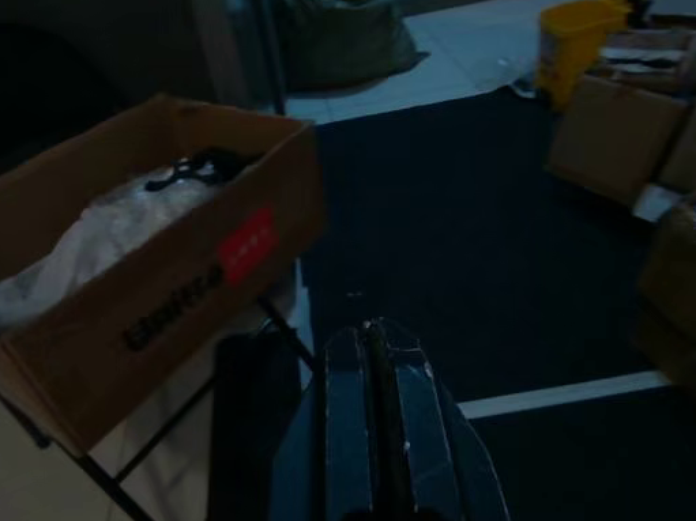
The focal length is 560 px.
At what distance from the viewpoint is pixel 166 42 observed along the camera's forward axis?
0.935 m

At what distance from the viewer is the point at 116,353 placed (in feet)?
1.853

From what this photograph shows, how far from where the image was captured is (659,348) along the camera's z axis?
3.183 feet

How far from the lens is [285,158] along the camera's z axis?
697 millimetres

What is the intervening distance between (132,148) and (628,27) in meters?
1.185

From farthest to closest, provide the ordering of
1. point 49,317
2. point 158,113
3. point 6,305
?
point 158,113
point 6,305
point 49,317

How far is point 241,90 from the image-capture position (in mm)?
997

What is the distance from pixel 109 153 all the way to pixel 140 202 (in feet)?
0.536

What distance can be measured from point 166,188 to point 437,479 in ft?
2.303

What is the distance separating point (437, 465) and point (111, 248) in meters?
0.714

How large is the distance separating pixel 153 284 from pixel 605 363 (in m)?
0.822

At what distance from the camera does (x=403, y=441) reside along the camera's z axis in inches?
2.84

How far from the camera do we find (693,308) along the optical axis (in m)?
0.866

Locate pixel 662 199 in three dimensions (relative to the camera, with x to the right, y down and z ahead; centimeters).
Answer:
(66.6, -13.0, 121.4)

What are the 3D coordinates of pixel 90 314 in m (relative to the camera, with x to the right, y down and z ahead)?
(-0.244, 0.052, 0.525)

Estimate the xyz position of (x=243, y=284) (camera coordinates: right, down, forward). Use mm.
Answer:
(-131, 31, 700)

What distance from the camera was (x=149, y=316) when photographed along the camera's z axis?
58.5 cm

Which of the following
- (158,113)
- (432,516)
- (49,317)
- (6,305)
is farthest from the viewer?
(158,113)

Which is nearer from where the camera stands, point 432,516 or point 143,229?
point 432,516

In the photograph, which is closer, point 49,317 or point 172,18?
point 49,317

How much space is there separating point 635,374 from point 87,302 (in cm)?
90.6

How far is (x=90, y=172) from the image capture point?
809 millimetres

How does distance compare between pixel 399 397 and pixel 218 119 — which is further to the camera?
pixel 218 119
